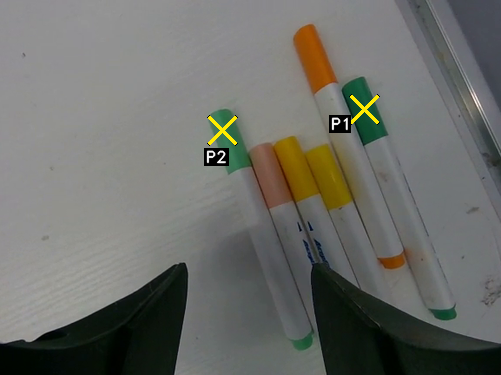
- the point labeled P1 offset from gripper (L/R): right 5 cm
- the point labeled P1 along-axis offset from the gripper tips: 6 cm
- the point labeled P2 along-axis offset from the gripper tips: 5 cm
